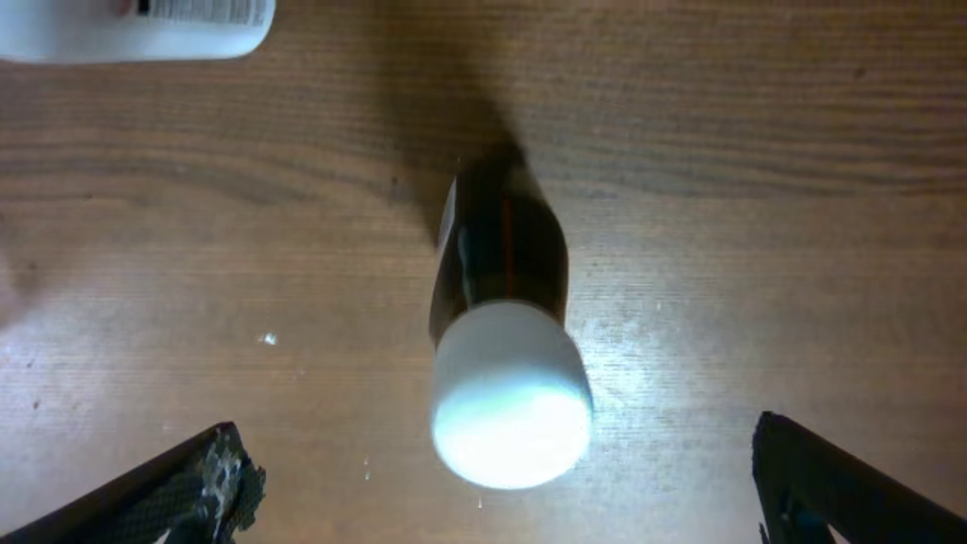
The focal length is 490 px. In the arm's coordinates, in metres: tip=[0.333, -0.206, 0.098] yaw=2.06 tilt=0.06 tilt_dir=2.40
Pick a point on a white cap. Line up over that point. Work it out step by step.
White cap: at (506, 377)
Going straight down, the gripper lands at: (478, 450)
Gap right in the picture ≈ 0.004 m
Gap up in the picture ≈ 0.023 m
Picture right, in the arm's axes = (cos(yaw), sin(yaw)) = (cos(2.06), sin(2.06)) = (-0.470, 0.883)
Picture up, in the arm's axes = (-sin(yaw), cos(yaw)) = (-0.883, -0.470)
Move = gap right × picture right + gap up × picture up = 0.004 × (-0.470, 0.883) + 0.023 × (-0.883, -0.470) = (-0.022, -0.007) m
Target = tip + move = (0.333, -0.206) + (-0.022, -0.007) = (0.311, -0.213) m
Distance to move = √((-0.022)² + (-0.007)²) = 0.023 m
Lined up before moving (within 0.02 m)? 0.023 ≥ 0.02, so no
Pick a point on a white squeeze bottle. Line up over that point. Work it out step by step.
White squeeze bottle: at (144, 23)
Going straight down, the gripper lands at: (478, 450)
Gap right in the picture ≈ -0.062 m
Gap up in the picture ≈ 0.076 m
Picture right, in the arm's axes = (cos(yaw), sin(yaw)) = (cos(2.06), sin(2.06)) = (-0.470, 0.883)
Picture up, in the arm's axes = (-sin(yaw), cos(yaw)) = (-0.883, -0.470)
Move = gap right × picture right + gap up × picture up = -0.062 × (-0.470, 0.883) + 0.076 × (-0.883, -0.470) = (-0.038, -0.090) m
Target = tip + move = (0.333, -0.206) + (-0.038, -0.090) = (0.295, -0.296) m
Distance to move = √((-0.038)² + (-0.090)²) = 0.098 m
Lined up before moving (within 0.02 m)? 0.098 ≥ 0.02, so no
